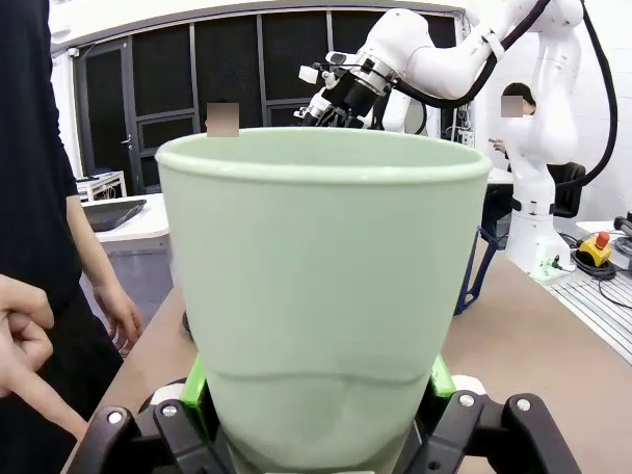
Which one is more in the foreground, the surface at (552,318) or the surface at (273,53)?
The surface at (552,318).
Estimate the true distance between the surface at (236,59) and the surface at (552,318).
4.58 m.
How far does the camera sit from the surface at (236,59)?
4.19 m.
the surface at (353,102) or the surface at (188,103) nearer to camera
The surface at (353,102).
